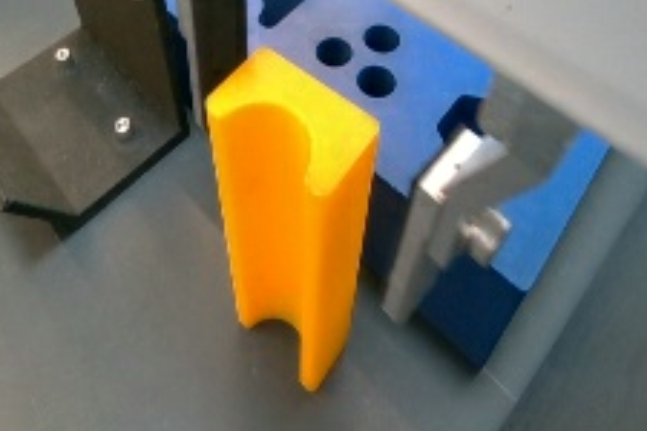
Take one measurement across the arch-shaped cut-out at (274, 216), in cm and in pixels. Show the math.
True size ~ 4.9 cm
Endpoints: (223, 209), (360, 230)
Size in the image = sqrt((360 - 223)**2 + (230 - 209)**2) = 139 px
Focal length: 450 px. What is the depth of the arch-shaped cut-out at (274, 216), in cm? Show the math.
Distance = focal length * true size / size in the image = 450 * 4.9 / 139 = 15.9 cm
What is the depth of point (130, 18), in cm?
24.5
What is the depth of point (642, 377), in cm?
16.1
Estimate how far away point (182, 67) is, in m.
0.268
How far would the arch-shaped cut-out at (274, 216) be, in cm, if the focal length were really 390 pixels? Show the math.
Distance = focal length * true size / size in the image = 390 * 4.9 / 139 = 13.7 cm
